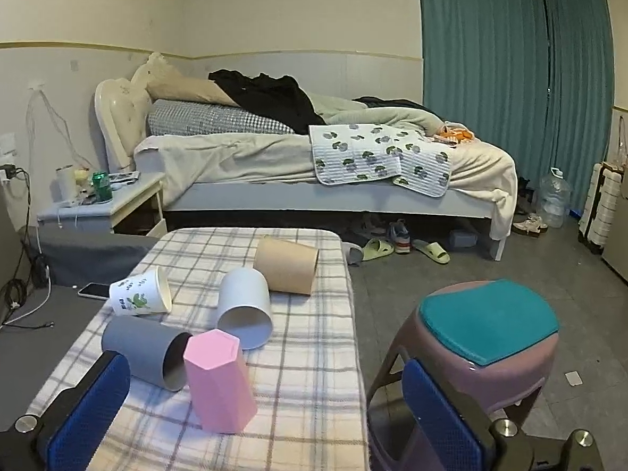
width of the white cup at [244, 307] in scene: 6 centimetres
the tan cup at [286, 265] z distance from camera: 47 centimetres
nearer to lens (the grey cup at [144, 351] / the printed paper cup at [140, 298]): The grey cup
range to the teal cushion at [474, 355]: 41 centimetres
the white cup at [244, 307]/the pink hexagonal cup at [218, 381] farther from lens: The white cup
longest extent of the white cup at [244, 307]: 11 centimetres
